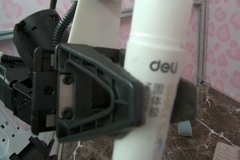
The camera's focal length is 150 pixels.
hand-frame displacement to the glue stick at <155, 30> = Right by 1.3 centimeters, up by 7.5 centimeters, back by 0.6 centimeters
